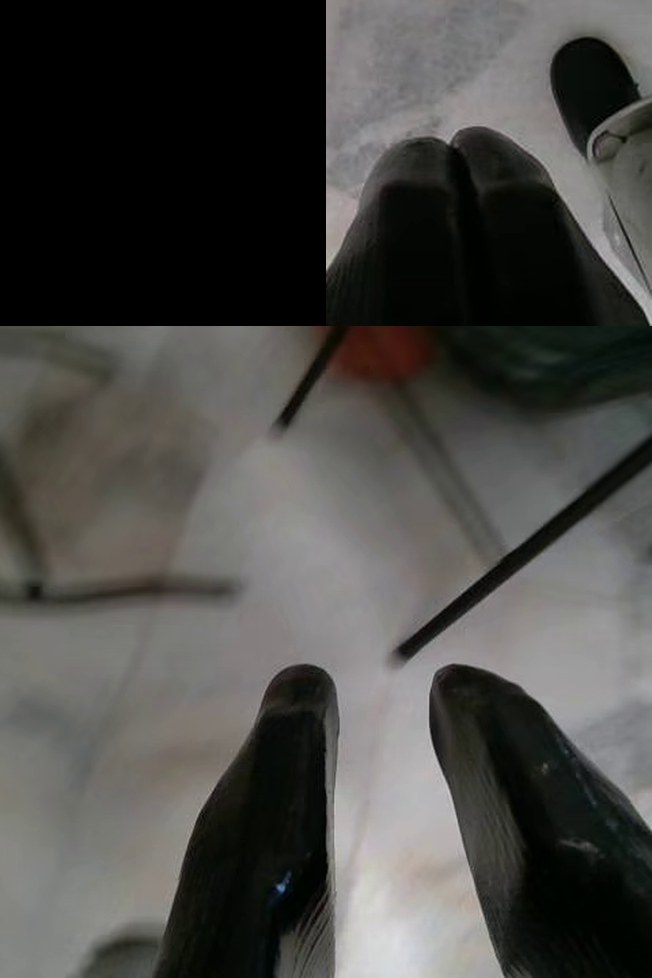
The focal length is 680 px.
Which one is closer to the lens, the spot at pixel 356,167 or the spot at pixel 489,215, in this image?
(1) the spot at pixel 489,215 (2) the spot at pixel 356,167

(1) the spot at pixel 489,215

Camera distance of the spot at pixel 501,65?
(1) 66.7 cm (2) 144.6 cm

(1) 66.7 cm

i need the depth for the spot at pixel 336,185
(1) 224.4 cm (2) 125.5 cm (3) 70.2 cm

(3) 70.2 cm

I'd like the distance from the camera to the spot at pixel 453,12.
(1) 109.3 cm (2) 180.9 cm (3) 299.4 cm (4) 66.1 cm

(4) 66.1 cm

Guess how far the spot at pixel 546,108 is from the lens.
(1) 67.2 cm (2) 122.4 cm

(1) 67.2 cm

30 cm: is the spot at pixel 486,42 farther than that from the camera?
(1) No (2) Yes

(2) Yes

